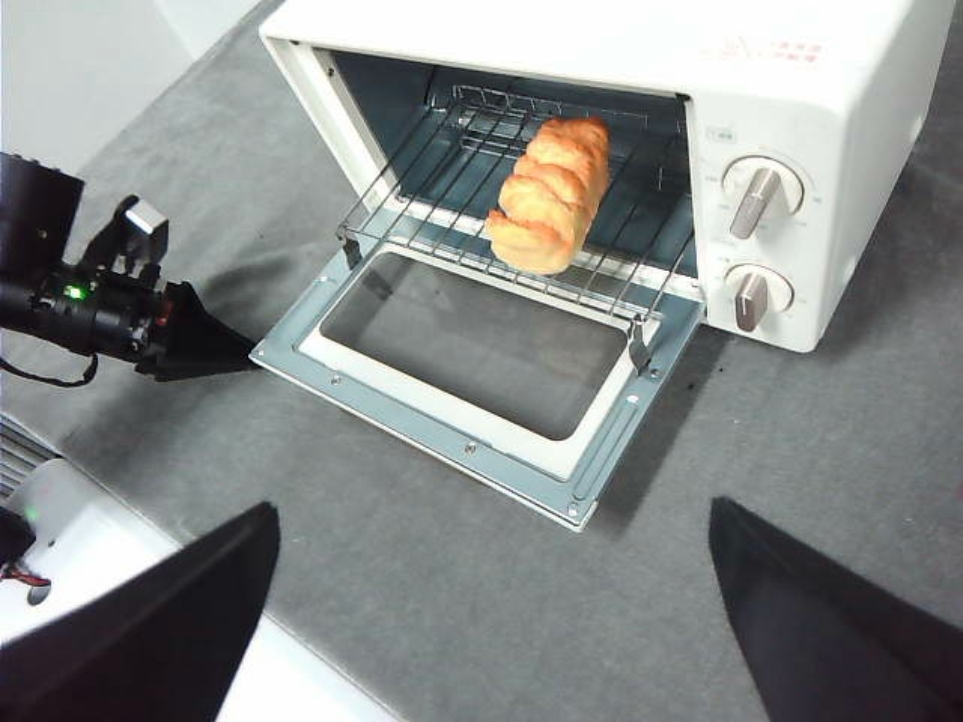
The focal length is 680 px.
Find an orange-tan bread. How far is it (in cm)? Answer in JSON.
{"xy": [552, 191], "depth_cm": 40.4}
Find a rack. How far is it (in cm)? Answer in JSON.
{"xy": [426, 203], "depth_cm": 54.5}
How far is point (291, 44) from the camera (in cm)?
44.1
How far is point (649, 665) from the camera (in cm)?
35.9
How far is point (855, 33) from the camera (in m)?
0.281
